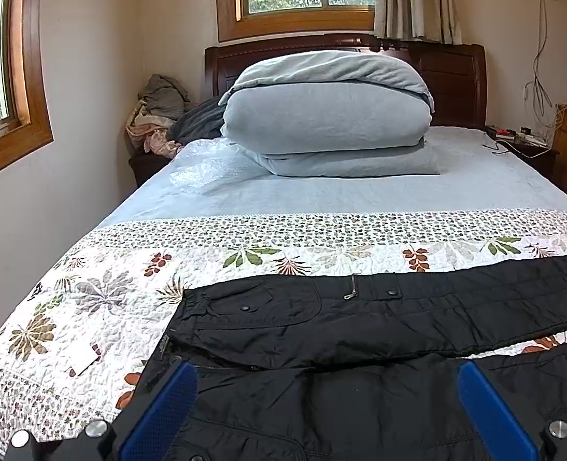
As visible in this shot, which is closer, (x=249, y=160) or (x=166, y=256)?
(x=166, y=256)

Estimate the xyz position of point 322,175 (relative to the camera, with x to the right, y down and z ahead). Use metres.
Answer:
(0.132, -0.196, 1.105)

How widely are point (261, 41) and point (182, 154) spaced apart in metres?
1.117

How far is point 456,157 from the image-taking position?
120.2 cm

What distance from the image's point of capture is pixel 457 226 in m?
0.710

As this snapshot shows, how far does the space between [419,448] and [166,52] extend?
8.613 ft

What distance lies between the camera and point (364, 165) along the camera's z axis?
1.060 meters

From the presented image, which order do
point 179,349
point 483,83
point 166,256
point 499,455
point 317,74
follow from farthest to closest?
point 483,83
point 317,74
point 166,256
point 179,349
point 499,455

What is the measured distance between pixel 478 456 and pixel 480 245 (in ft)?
1.683

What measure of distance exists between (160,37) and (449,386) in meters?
2.663

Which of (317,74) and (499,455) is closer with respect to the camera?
(499,455)

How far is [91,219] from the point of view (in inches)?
64.40

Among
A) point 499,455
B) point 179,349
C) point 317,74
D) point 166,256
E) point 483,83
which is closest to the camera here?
point 499,455

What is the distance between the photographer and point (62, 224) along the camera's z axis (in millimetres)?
1408

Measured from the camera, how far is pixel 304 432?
12.52 inches

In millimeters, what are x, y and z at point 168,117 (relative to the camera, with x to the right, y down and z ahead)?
(-802, -789, 2001)

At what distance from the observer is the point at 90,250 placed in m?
0.785

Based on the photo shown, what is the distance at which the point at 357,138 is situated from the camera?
3.361 ft

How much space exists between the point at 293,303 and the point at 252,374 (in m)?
0.163

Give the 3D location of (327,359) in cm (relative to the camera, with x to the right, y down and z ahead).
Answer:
(5.9, 17.7, 41.0)

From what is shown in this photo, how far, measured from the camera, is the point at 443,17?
1.543 metres

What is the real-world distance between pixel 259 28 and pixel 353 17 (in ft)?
2.088

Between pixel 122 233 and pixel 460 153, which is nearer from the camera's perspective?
pixel 122 233
